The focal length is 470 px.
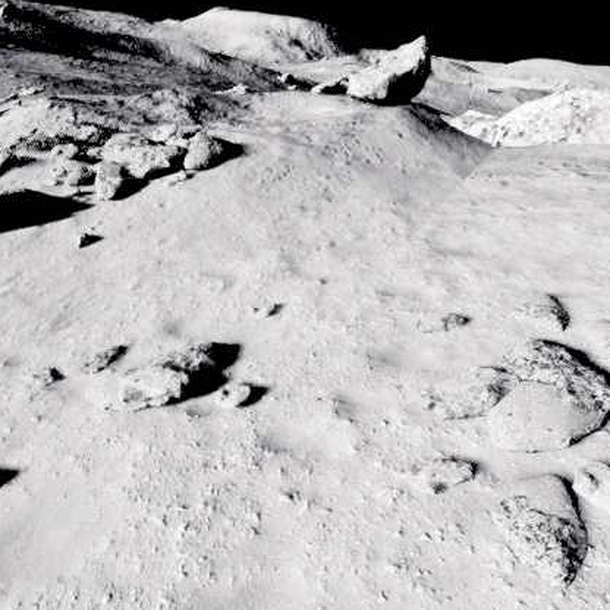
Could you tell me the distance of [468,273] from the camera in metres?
8.93

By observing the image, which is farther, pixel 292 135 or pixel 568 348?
pixel 292 135

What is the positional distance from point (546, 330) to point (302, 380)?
141 inches

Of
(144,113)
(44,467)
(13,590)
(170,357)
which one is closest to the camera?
(13,590)

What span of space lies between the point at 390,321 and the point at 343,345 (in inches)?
38.2

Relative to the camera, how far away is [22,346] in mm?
8797

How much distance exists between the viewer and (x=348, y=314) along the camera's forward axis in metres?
8.26

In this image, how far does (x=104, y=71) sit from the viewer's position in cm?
7358

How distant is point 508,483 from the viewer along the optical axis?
14.8 ft

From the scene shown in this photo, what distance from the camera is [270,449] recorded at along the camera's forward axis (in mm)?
5543

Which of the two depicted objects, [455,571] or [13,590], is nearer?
[455,571]

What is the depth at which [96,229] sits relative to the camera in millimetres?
13548

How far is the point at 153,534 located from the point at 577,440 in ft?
14.9

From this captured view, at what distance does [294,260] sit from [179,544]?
699 cm

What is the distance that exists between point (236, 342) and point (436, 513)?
14.9ft

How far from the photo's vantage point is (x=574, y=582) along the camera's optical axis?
3.58 m

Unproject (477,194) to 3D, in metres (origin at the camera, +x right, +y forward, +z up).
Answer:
(4.96, 13.85, 3.14)

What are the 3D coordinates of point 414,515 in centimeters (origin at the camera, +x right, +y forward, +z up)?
(105, 438, -204)

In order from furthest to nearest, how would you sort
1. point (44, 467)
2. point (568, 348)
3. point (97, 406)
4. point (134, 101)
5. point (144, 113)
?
point (134, 101) > point (144, 113) > point (97, 406) > point (568, 348) > point (44, 467)

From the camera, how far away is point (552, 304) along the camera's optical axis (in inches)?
284

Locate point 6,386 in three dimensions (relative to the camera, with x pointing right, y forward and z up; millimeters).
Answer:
(-4972, 7712, -1374)

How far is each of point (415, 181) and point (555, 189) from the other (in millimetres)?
4049

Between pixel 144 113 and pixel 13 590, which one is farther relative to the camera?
pixel 144 113
